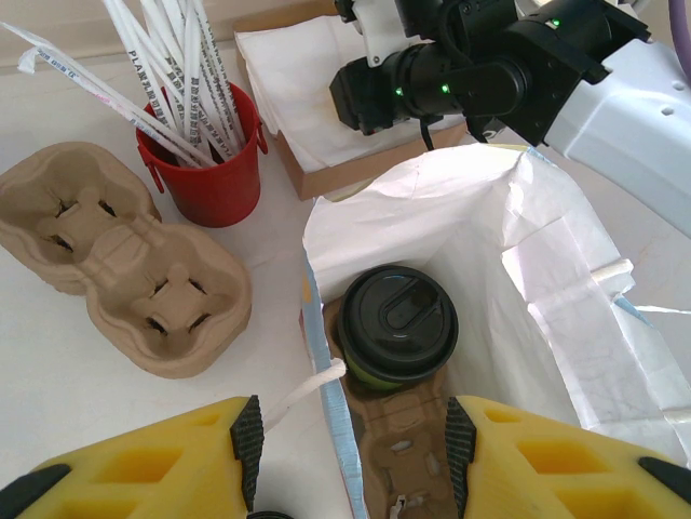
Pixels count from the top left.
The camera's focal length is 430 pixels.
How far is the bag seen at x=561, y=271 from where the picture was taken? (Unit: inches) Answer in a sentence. The camera depth at the bag seen at x=561, y=271 is 8.3 inches.
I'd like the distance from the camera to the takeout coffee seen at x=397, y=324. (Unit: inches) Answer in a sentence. The camera sees the takeout coffee seen at x=397, y=324 at a depth of 12.1 inches.
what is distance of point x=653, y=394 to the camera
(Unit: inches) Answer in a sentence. In camera coordinates, point x=653, y=394 has a depth of 7.1 inches.
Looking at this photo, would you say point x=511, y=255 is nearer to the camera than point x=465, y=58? yes
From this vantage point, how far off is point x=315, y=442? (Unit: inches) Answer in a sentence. Measured from the camera, point x=315, y=442 is 15.2 inches away.
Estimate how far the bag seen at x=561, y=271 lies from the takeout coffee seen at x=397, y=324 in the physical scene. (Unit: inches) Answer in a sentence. The 3D distance between the takeout coffee seen at x=397, y=324 and the bag seen at x=561, y=271 comes to 5.0 inches.
